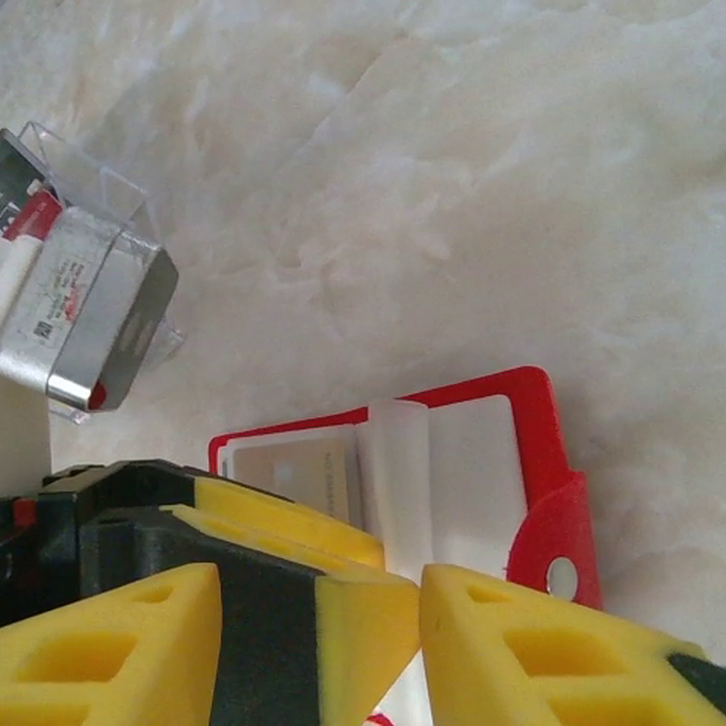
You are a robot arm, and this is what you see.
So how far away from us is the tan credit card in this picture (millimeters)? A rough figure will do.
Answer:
219 mm
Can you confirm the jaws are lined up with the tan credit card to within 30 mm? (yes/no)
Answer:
no
